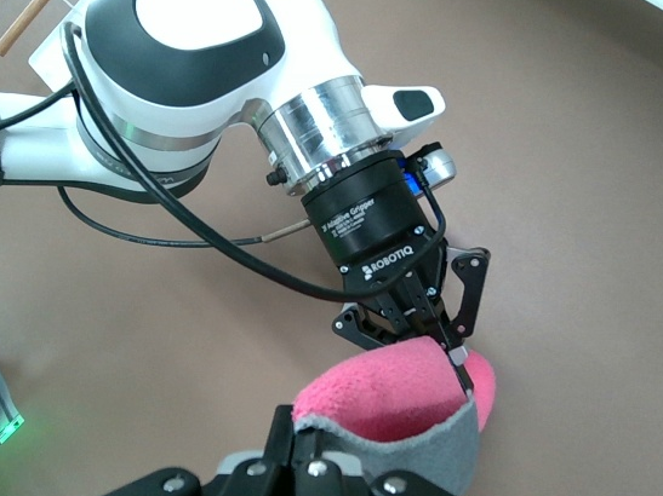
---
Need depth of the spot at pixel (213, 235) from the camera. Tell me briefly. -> 28.3 cm or so.
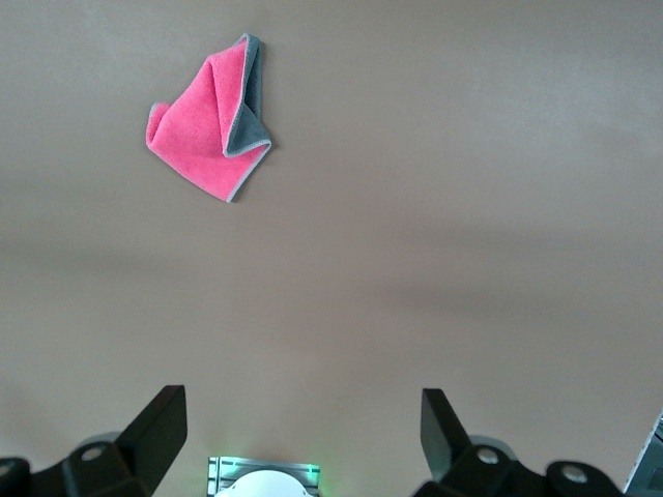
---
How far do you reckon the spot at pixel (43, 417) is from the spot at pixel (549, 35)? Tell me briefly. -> Best guess: 95.0 cm.
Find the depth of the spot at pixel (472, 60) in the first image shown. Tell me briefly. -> 57.2 cm from the camera.
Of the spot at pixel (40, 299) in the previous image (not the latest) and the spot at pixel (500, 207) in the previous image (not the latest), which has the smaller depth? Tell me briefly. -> The nearer one is the spot at pixel (500, 207) in the previous image (not the latest).
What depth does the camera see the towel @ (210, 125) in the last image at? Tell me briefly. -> 50.7 cm or so.
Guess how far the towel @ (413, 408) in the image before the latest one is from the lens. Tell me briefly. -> It's about 18.9 cm away.
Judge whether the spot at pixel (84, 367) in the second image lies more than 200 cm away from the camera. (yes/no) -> no
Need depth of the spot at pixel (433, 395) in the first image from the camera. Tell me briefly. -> Roughly 19.7 cm from the viewpoint.
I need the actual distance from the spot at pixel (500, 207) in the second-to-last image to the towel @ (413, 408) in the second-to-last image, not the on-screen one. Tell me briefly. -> ~38.4 cm
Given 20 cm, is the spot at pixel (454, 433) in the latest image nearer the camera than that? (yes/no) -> yes
